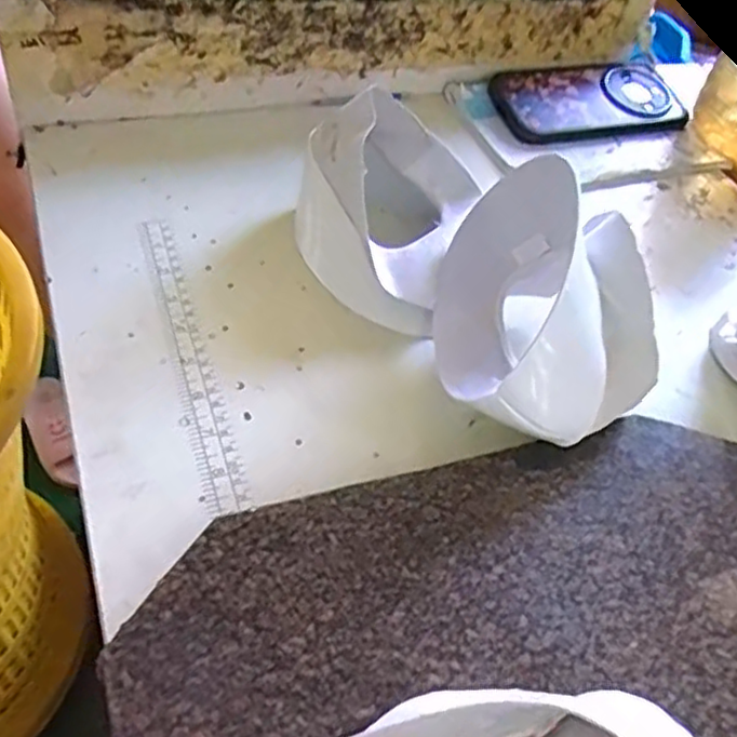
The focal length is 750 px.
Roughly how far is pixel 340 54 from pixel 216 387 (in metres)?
0.328

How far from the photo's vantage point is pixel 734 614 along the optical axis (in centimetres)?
34.3

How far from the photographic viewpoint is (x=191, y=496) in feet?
1.195

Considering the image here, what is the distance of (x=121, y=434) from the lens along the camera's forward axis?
38.2 cm

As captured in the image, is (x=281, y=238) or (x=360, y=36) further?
(x=360, y=36)

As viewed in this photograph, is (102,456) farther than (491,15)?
No

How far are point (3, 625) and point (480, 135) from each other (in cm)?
74.1

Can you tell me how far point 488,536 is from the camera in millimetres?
352

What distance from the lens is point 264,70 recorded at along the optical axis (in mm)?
584

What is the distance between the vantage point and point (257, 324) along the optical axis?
44.5 cm

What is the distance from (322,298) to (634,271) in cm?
18.7

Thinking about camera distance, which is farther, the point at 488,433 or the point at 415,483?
the point at 488,433

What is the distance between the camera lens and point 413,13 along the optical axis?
0.589 meters

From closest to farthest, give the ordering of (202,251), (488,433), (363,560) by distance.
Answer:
(363,560) → (488,433) → (202,251)

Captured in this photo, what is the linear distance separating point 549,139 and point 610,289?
0.912 ft

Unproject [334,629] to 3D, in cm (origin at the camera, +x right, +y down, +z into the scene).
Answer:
(-1.4, 11.0, 31.4)

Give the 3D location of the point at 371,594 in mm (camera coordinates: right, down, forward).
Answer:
(1, 99, 325)

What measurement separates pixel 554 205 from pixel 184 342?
22.4 cm

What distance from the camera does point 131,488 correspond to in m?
0.362

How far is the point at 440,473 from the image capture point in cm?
37.2

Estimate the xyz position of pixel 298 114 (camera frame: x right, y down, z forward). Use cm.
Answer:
(-5.8, -21.0, 61.7)

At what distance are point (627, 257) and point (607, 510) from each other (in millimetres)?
130

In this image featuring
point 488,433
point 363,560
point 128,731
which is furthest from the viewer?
point 488,433
